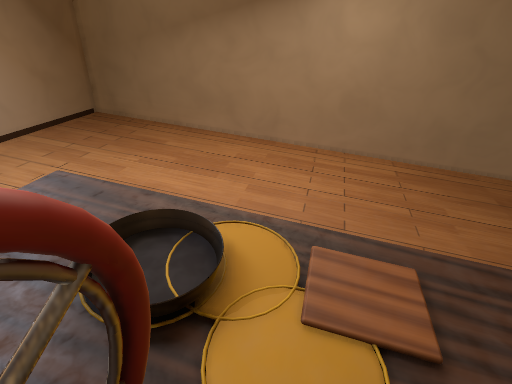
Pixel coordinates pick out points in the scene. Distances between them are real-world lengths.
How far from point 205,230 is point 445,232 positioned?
6.595 feet

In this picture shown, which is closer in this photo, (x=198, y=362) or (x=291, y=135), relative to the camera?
(x=198, y=362)

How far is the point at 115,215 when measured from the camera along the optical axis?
686 millimetres

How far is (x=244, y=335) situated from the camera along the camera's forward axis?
17.30 inches

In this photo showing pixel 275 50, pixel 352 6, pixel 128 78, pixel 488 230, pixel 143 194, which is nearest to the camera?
pixel 143 194

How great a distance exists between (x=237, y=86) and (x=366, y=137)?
5.013 ft

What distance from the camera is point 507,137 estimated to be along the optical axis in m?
2.67

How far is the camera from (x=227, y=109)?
3280 mm

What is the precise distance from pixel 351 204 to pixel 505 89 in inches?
71.56

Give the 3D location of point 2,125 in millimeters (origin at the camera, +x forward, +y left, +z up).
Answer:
(2714, 2474, 649)

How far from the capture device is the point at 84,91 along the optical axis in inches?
139.30

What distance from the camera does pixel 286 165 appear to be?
2.75 meters

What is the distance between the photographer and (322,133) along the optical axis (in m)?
3.12

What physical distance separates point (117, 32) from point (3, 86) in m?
1.28

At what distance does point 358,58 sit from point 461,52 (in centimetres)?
85.7

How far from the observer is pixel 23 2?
2.68 metres

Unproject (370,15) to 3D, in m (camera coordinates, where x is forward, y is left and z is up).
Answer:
(2.498, -1.028, 1.585)

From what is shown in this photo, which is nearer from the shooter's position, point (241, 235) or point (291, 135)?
point (241, 235)

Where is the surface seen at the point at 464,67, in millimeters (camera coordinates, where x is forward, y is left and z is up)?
(2499, -1873, 1118)

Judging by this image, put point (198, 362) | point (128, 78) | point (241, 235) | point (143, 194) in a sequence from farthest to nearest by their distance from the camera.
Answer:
point (128, 78) → point (143, 194) → point (241, 235) → point (198, 362)

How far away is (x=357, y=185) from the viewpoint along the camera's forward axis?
8.207ft

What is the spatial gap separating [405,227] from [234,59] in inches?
92.32
